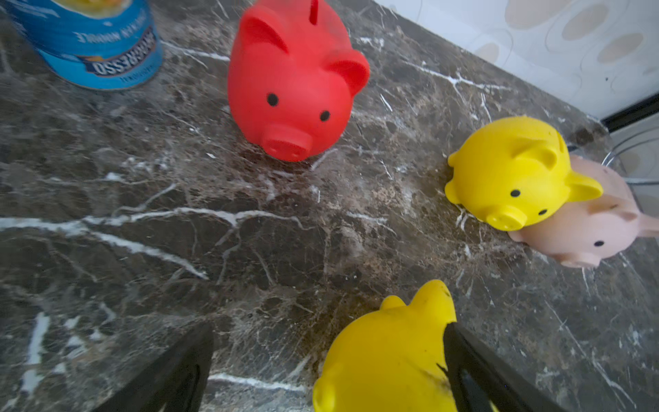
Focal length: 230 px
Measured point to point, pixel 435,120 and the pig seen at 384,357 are 31.2 cm apart.
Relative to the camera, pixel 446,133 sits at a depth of 33.4 cm.
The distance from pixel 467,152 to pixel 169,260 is 30.9 cm.
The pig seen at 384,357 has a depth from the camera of 12.2 cm.
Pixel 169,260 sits 17.1 cm from the camera.
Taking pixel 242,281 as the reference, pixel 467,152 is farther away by 8.1 cm.
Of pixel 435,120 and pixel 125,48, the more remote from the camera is pixel 435,120.
